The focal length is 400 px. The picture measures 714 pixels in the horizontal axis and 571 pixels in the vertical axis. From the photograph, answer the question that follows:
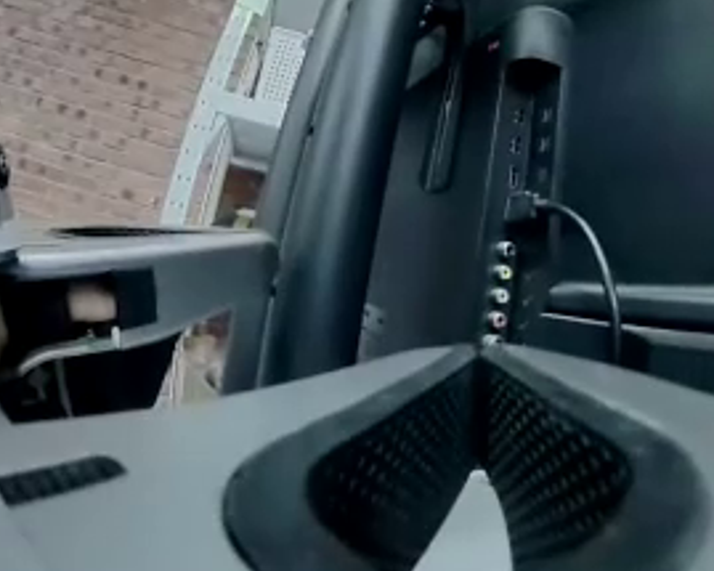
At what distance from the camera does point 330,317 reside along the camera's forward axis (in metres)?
0.225

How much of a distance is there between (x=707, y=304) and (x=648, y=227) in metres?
0.046

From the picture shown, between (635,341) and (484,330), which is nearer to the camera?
(635,341)

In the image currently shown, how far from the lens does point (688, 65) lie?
0.407 feet

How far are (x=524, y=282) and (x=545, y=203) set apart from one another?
0.049m

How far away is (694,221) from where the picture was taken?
0.426 ft

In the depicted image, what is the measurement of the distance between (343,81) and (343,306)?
13.0 centimetres

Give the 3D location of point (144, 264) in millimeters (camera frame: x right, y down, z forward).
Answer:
(-103, -6, 198)

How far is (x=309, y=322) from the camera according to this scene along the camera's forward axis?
0.737 feet

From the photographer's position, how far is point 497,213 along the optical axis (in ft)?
0.765

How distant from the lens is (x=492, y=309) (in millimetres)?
232

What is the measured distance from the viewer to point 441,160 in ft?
0.926

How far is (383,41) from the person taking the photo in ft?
0.699

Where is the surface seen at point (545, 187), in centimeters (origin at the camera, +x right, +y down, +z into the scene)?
(11.0, -5.4, 21.3)

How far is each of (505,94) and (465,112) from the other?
4.2 cm

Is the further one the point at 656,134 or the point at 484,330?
the point at 484,330
